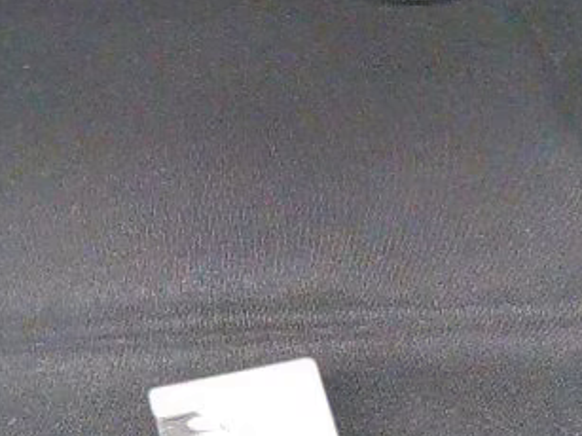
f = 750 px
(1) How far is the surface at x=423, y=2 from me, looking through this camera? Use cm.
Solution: Somewhere near 30.1 cm.
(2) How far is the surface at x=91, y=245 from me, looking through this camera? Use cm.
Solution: Somewhere near 23.2 cm.
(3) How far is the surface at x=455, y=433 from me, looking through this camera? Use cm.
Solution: Somewhere near 20.4 cm.
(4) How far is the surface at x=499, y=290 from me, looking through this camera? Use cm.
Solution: Somewhere near 23.0 cm.
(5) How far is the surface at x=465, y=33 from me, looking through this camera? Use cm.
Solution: Somewhere near 29.2 cm.
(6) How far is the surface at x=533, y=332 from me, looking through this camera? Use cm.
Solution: Somewhere near 22.3 cm.
